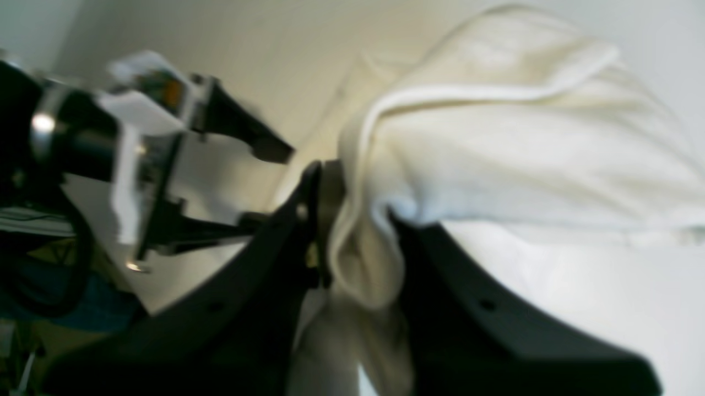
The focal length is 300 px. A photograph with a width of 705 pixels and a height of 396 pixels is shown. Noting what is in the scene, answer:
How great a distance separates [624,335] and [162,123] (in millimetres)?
299

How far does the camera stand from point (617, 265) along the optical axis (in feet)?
0.553

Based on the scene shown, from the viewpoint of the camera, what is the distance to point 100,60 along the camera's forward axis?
20.23 inches

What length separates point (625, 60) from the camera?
0.641 ft

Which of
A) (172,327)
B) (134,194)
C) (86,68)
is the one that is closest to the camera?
(172,327)

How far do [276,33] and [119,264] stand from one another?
34.7 centimetres

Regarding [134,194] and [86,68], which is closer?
[134,194]

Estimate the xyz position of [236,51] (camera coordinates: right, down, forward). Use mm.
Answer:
(-138, -174, 356)

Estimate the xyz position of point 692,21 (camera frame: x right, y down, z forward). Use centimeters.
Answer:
(21.3, -11.2, 18.4)

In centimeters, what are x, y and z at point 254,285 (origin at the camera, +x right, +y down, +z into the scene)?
(-2.1, 1.8, 6.2)

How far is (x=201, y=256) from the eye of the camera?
0.315 metres

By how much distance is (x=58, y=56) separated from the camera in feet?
2.005

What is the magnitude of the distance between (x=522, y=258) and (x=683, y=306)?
78 millimetres

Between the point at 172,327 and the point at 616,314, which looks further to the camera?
the point at 616,314

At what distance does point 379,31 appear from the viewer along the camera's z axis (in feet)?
0.889

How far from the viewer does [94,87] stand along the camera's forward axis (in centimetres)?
50.3

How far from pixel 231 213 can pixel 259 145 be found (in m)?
0.084

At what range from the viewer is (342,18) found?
29.3 cm

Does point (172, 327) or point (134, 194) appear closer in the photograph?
point (172, 327)

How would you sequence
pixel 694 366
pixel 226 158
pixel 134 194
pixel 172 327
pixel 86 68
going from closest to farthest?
pixel 172 327
pixel 694 366
pixel 134 194
pixel 226 158
pixel 86 68

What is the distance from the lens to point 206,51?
0.382 meters

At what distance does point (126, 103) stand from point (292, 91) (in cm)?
15.2

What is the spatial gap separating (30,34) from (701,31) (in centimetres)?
98.2
